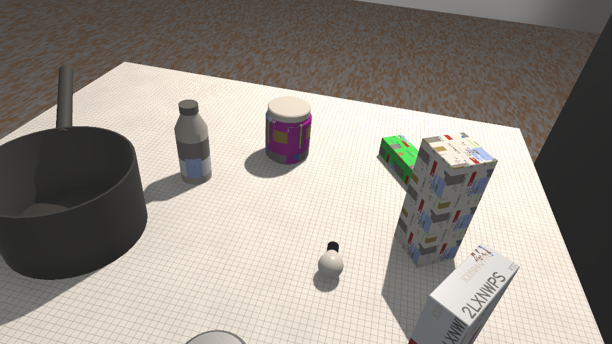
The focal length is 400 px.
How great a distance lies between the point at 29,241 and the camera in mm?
476

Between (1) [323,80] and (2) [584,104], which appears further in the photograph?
(1) [323,80]

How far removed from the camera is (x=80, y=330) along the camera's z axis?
47.2cm

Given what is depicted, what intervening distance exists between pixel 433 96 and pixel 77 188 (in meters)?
2.528

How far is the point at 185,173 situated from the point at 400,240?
1.221ft

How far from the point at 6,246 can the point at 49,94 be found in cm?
233.6

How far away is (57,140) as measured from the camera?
0.608 m

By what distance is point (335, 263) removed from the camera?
0.538 meters

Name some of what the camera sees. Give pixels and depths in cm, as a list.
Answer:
- bulb (330, 262): 53.7 cm
- bottle (192, 144): 64.5 cm
- box (442, 197): 49.9 cm
- pot (63, 183): 64.9 cm

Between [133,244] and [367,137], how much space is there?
50.7cm

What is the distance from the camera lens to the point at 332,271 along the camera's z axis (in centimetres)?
53.6

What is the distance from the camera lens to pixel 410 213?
575 millimetres

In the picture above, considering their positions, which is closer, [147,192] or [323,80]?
[147,192]

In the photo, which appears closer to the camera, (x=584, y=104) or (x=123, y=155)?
(x=123, y=155)

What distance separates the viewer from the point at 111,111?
2.851 ft

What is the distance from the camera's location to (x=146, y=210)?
622 mm

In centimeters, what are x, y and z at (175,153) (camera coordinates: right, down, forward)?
(-24.8, -3.5, 76.3)

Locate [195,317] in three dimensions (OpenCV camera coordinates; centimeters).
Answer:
(-13.7, 18.0, 49.5)
